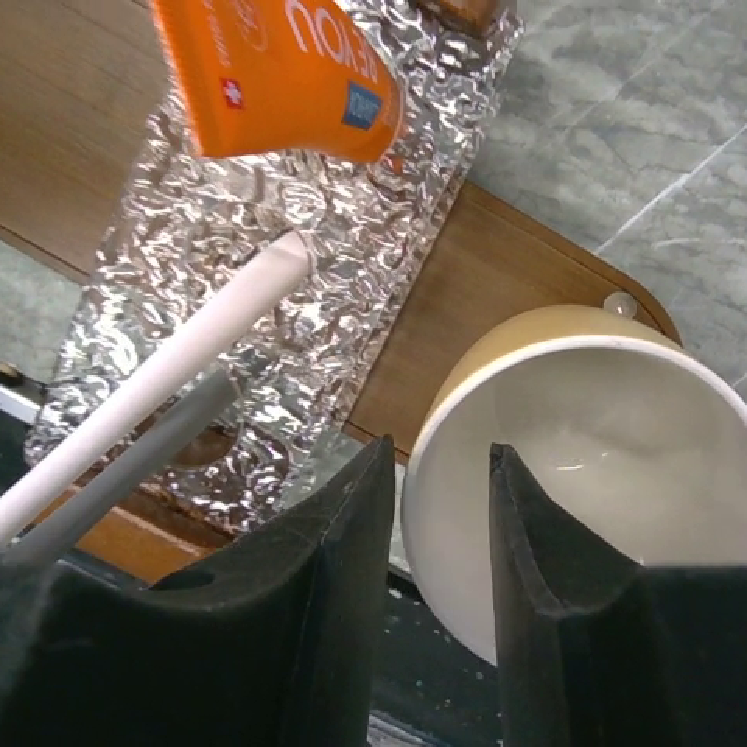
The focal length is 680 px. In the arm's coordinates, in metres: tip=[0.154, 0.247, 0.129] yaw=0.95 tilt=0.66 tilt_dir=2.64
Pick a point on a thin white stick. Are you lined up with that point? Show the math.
Thin white stick: at (276, 271)
Where the gripper would land if it went straight down: (439, 455)
Offset right in the image: about -0.046 m
Offset up in the image: about 0.037 m
Image right, in the arm's axes = (cos(yaw), sin(yaw)) = (cos(0.95), sin(0.95)) = (0.582, 0.813)
Image up, in the arm's axes = (-sin(yaw), cos(yaw)) = (-0.813, 0.582)
Move = offset right * image right + offset up * image up = -0.046 * (0.582, 0.813) + 0.037 * (-0.813, 0.582) = (-0.057, -0.016) m
Target = tip + move = (0.154, 0.247) + (-0.057, -0.016) = (0.097, 0.231) m
Distance to move = sqrt((-0.057)^2 + (-0.016)^2) = 0.059 m
Lined up (within 0.02 m)? 0.059 >= 0.02, so no
